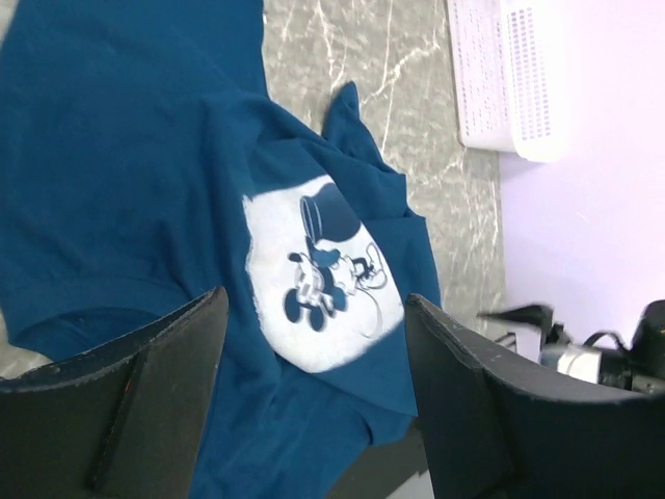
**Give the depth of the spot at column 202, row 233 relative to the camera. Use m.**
0.316

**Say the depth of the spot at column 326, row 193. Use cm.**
40.3

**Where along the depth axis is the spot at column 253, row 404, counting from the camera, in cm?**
34.7

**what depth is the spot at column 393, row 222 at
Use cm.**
46.6

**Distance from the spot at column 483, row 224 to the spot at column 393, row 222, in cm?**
36.2

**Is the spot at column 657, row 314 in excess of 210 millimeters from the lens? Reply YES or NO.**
YES

